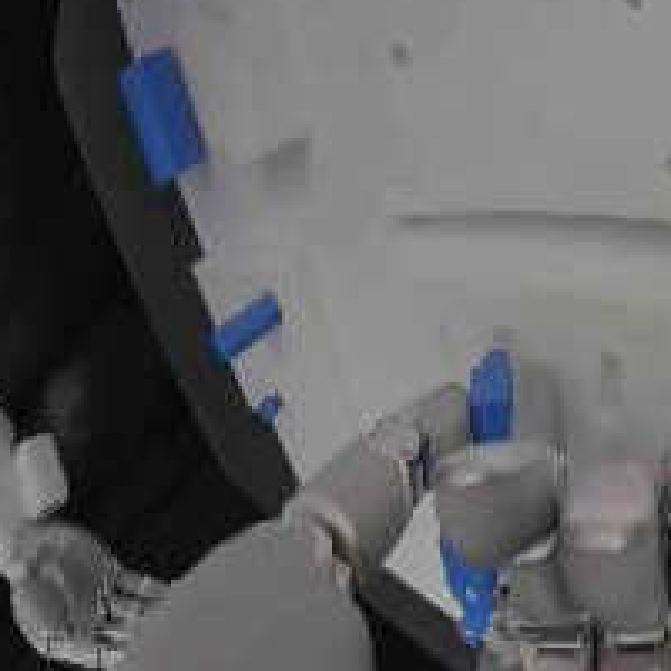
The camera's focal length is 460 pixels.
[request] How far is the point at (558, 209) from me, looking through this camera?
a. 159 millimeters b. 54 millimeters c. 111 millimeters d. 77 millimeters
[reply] c.
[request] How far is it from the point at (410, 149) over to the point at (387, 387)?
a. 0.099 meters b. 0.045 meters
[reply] a.
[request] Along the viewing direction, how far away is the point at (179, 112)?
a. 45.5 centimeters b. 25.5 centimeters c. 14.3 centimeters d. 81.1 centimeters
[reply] b.
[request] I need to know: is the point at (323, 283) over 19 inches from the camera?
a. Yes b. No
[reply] b.
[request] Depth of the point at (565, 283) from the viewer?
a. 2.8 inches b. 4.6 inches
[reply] b.
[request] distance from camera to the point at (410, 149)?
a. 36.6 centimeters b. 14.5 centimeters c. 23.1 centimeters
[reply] b.
